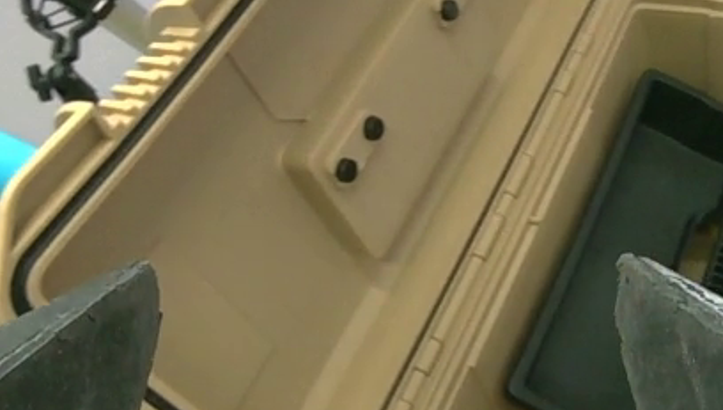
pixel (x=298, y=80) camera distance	35 centimeters
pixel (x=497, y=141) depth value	49 centimeters
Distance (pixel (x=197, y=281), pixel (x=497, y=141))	24 centimeters
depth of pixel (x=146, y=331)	14 centimeters
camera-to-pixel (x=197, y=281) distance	31 centimeters
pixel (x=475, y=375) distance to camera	44 centimeters
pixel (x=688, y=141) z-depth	58 centimeters
